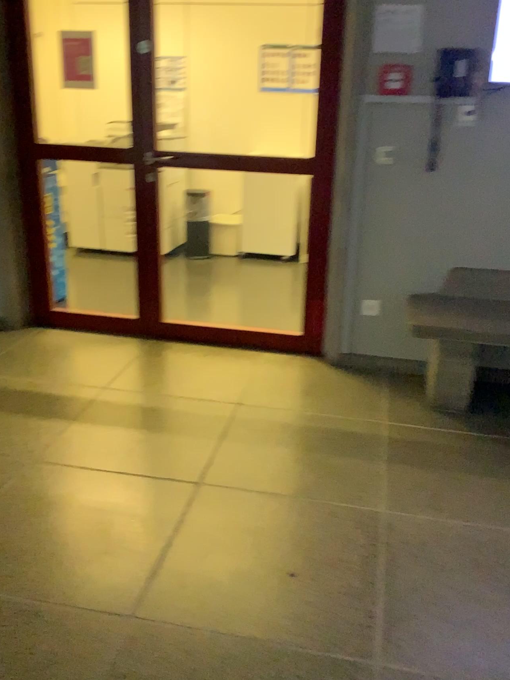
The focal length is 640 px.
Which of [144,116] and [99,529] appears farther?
[144,116]

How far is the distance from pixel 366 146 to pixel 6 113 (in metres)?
2.03

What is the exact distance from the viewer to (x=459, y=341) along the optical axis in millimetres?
2920

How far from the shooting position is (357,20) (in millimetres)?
2979

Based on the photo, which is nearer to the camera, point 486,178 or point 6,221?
point 486,178

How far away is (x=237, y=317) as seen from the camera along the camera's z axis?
388 cm

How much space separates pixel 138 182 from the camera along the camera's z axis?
3.55m

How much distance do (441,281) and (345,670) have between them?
2116 millimetres

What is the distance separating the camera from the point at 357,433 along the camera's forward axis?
2.83 metres

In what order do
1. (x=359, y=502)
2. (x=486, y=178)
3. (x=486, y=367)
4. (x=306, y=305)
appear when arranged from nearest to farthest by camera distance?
(x=359, y=502), (x=486, y=178), (x=486, y=367), (x=306, y=305)

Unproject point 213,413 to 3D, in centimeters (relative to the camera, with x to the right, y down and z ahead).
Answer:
(-19, 34, 298)

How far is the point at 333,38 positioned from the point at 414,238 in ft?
3.54

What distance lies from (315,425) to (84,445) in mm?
1010

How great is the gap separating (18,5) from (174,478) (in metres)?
2.68

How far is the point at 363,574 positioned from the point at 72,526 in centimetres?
97

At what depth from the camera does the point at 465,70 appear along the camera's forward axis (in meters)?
2.87

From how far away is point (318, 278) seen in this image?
139 inches

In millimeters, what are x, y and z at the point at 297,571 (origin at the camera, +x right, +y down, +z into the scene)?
(133, 725, 2017)

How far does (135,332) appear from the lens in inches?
151

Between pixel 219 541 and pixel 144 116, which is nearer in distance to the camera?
pixel 219 541

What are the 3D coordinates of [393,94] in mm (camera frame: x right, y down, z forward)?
(666, -1180, 3017)

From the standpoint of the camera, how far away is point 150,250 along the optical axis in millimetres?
3712

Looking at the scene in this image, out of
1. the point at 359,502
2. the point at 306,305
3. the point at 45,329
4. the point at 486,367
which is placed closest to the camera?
the point at 359,502
